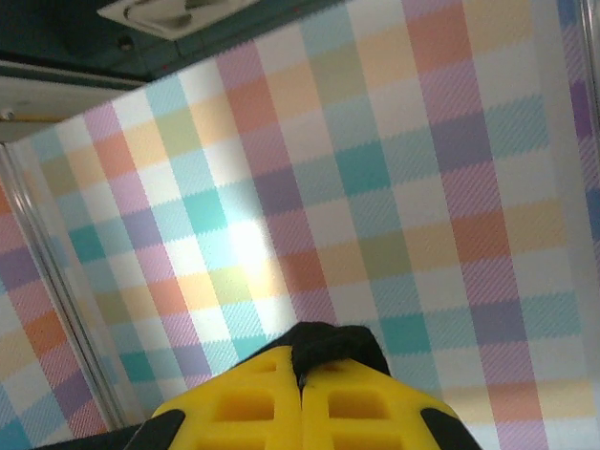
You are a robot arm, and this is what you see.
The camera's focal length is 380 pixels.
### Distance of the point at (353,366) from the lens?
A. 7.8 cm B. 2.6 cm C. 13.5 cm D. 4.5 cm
A

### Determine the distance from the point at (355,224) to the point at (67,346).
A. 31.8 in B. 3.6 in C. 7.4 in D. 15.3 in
A

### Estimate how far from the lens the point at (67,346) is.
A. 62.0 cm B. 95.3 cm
B

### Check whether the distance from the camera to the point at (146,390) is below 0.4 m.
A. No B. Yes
A

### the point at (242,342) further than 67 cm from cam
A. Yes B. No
A

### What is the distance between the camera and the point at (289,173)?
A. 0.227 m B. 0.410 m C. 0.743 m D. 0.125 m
C

